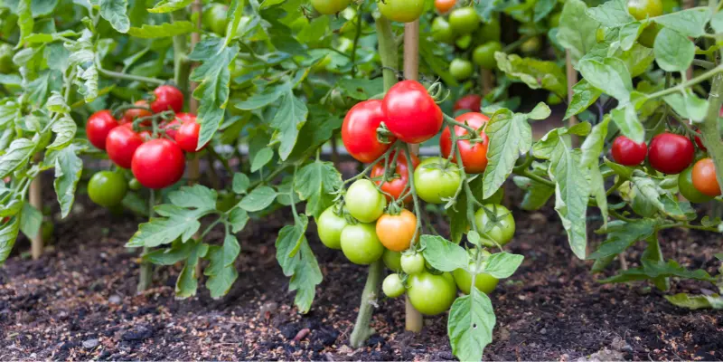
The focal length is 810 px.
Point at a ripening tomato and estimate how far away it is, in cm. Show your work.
Pixel: (364, 131)
Opposite edges: (364, 100), (364, 162)
Size in pixels = 162 - 100 = 62 px
Real size ≈ 6.7 cm
Depth = focal length × real size / size in pixels = 810 × 6.7 / 62 = 87.5 cm
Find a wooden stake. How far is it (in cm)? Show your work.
Pixel: (415, 76)
Opposite edges: (412, 22), (412, 331)
Size in pixels = 331 - 22 = 309 px
Real size ≈ 36.8 cm
Depth = focal length × real size / size in pixels = 810 × 36.8 / 309 = 96.5 cm
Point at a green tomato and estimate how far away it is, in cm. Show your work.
Pixel: (431, 292)
Opposite edges: (407, 292), (456, 292)
Size in pixels = 456 - 407 = 49 px
Real size ≈ 5.3 cm
Depth = focal length × real size / size in pixels = 810 × 5.3 / 49 = 87.6 cm
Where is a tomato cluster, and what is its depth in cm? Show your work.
Pixel: (143, 144)
Opposite edges: (89, 192), (183, 106)
Size in pixels = √((183 - 89)² + (192 - 106)²) = 127 px
Real size ≈ 17.0 cm
Depth = focal length × real size / size in pixels = 810 × 17.0 / 127 = 108.4 cm
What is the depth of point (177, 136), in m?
1.066
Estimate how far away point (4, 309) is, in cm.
112.0
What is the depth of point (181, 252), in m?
1.076
